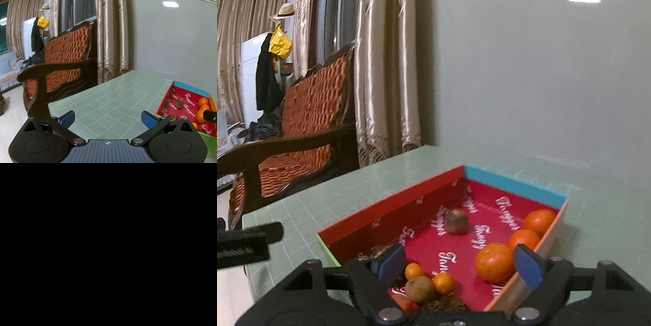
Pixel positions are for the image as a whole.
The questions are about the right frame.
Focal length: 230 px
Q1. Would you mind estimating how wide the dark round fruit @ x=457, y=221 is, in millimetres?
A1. 31 millimetres

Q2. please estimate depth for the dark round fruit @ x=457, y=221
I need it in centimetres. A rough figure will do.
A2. 29 centimetres

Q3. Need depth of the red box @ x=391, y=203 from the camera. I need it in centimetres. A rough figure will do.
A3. 26 centimetres

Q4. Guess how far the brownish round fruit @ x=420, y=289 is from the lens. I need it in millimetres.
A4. 183 millimetres

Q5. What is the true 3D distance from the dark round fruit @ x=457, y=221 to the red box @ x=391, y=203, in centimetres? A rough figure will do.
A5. 8 centimetres

